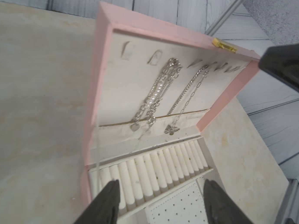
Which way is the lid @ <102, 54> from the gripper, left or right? left
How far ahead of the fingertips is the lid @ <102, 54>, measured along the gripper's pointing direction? approx. 2.7 centimeters
